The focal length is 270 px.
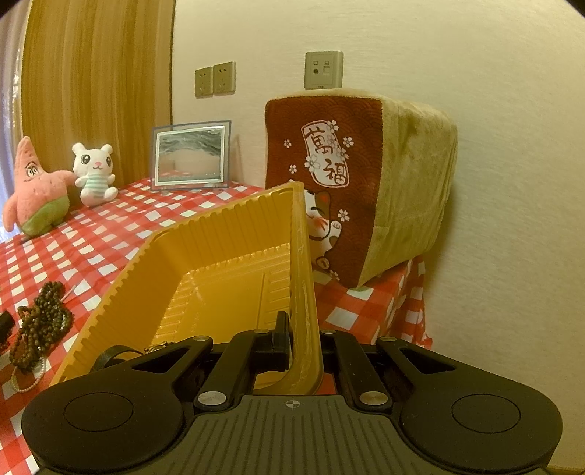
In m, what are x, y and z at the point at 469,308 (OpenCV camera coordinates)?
(0.374, 0.145, 0.479)

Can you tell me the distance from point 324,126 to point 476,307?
0.469m

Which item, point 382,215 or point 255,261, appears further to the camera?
point 255,261

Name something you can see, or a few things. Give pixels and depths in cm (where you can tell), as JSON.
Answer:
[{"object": "pearl strand", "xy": [28, 381]}, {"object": "yellow tray", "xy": [234, 234], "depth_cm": 33.2}, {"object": "bread-shaped cushion", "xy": [359, 190], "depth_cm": 28.2}, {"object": "beads", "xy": [39, 326]}]

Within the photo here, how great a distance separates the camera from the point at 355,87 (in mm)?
470

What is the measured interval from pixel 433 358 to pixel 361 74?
529 mm

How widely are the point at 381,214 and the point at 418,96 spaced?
29.7 centimetres

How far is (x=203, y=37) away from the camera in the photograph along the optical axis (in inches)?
24.27

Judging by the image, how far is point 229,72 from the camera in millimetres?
617

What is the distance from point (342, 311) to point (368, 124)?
0.653 feet

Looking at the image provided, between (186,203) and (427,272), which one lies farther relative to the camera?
(186,203)

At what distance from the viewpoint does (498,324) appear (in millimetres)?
444

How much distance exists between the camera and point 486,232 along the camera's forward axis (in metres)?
0.418

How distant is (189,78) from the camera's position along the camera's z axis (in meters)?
0.704

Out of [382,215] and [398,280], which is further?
[398,280]

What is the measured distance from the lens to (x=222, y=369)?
66mm

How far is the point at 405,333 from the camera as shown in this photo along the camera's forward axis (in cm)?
52.8

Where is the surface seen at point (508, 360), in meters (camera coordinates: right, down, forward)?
(0.501, 0.275, 0.442)
